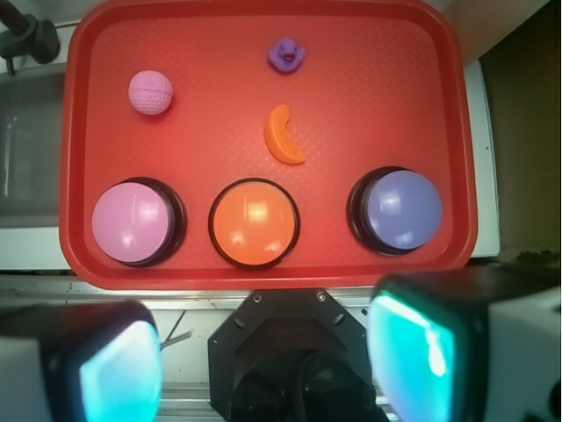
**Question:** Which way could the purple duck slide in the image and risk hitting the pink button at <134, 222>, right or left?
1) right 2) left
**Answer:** 2

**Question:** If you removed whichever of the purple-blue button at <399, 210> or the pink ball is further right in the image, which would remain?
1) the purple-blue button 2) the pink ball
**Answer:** 2

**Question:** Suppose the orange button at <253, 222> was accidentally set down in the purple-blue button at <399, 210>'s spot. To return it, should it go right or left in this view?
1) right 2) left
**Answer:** 2

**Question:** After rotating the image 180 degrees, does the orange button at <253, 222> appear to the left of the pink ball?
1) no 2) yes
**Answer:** 2

